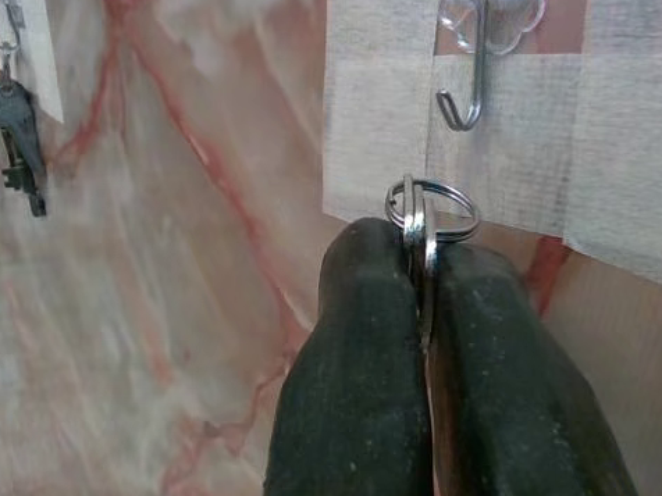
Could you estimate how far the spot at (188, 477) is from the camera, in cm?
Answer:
27.8 centimetres
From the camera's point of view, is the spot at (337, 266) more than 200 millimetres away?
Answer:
no
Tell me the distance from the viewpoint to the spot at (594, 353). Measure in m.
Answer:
0.104 metres
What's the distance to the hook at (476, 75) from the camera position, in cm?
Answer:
10.7 centimetres
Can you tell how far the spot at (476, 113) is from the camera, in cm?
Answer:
11.0 centimetres
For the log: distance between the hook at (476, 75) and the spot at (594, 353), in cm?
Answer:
5.8 centimetres
